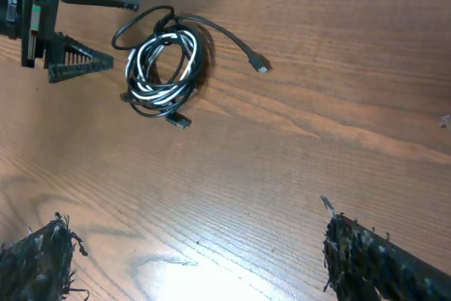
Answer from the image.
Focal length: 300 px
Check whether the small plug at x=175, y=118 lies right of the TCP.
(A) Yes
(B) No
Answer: (B) No
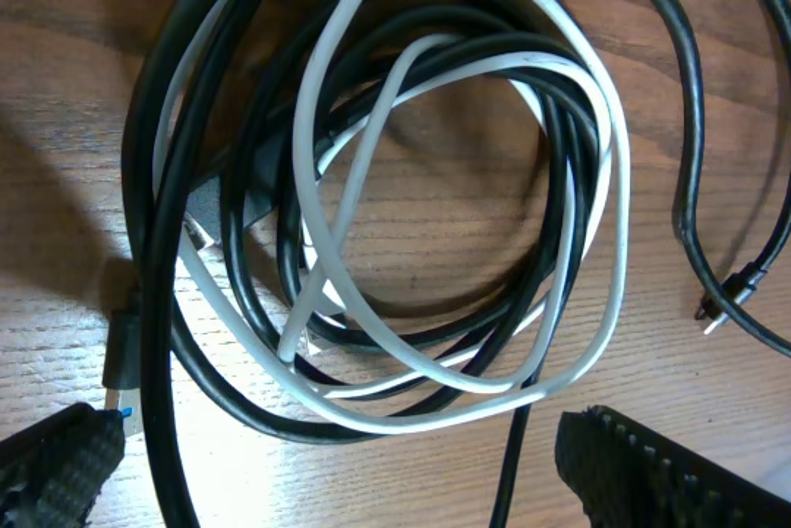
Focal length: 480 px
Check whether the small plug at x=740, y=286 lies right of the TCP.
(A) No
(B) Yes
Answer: (B) Yes
